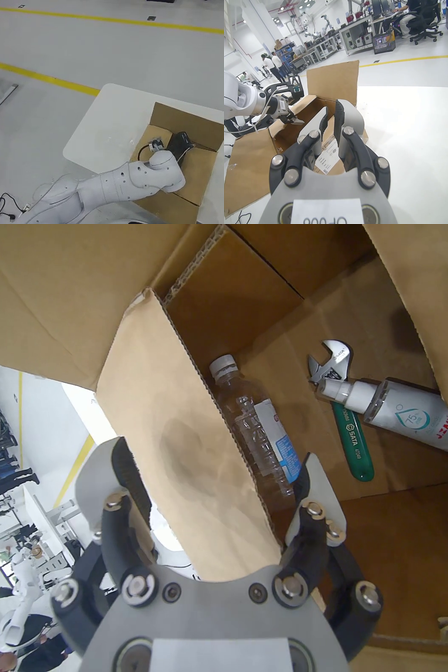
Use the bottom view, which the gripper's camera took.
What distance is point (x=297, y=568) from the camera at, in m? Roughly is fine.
0.07 m
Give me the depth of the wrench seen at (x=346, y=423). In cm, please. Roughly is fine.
21 cm
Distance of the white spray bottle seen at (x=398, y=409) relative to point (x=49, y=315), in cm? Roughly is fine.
25 cm
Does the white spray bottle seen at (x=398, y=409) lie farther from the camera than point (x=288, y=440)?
nope
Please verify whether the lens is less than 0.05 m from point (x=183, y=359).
nope
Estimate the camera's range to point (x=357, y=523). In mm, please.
203 mm
